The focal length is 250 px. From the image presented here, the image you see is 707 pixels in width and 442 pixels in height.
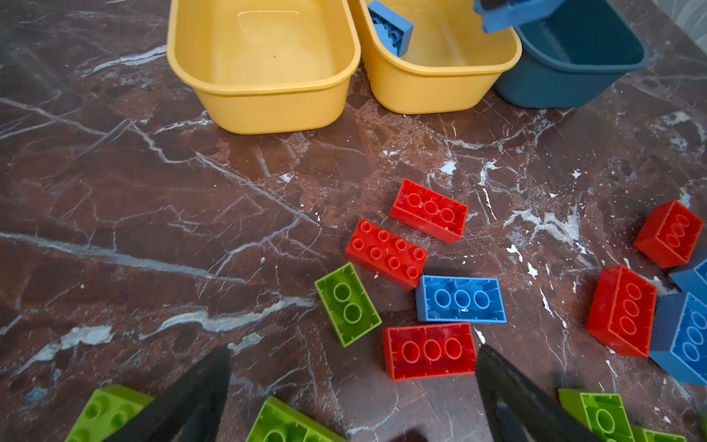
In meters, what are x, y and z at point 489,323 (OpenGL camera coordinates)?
(0.119, -0.084, -0.214)

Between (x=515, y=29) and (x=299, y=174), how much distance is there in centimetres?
27.8

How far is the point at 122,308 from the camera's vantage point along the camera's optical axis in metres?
0.187

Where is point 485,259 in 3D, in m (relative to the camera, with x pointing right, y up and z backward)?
(0.127, -0.035, -0.236)

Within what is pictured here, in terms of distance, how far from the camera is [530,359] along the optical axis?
8.12 inches

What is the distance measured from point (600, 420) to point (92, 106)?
1.669 ft

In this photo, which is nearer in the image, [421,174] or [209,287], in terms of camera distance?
[209,287]

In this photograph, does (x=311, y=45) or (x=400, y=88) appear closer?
(x=400, y=88)

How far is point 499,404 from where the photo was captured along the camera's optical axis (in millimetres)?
80

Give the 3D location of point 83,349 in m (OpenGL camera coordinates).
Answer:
(-0.189, -0.085, -0.174)

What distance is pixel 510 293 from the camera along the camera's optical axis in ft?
0.743

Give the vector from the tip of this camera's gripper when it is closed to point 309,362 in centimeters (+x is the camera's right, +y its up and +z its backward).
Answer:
(-3.2, -4.9, -9.3)

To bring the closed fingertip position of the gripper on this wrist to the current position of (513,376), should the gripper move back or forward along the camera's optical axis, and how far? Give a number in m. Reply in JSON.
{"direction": "back", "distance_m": 0.020}

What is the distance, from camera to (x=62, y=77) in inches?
10.29

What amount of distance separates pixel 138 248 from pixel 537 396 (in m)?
0.266

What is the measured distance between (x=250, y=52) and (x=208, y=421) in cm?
34.2

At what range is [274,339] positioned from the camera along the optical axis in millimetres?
190

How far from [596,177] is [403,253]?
0.268 m

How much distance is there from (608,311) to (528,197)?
0.376 ft

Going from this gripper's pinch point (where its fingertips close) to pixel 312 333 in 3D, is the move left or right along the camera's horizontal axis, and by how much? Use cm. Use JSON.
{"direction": "left", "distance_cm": 3.1}

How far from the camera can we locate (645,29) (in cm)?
44.1

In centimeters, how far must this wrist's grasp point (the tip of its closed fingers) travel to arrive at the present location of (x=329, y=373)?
10.9

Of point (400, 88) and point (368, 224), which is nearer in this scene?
point (368, 224)

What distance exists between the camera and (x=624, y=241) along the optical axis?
26.1cm

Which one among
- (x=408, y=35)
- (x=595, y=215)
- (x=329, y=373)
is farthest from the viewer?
(x=408, y=35)

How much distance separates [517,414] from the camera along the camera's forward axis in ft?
0.232

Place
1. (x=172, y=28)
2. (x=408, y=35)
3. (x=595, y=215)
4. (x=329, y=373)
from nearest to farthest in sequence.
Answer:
(x=329, y=373)
(x=172, y=28)
(x=595, y=215)
(x=408, y=35)
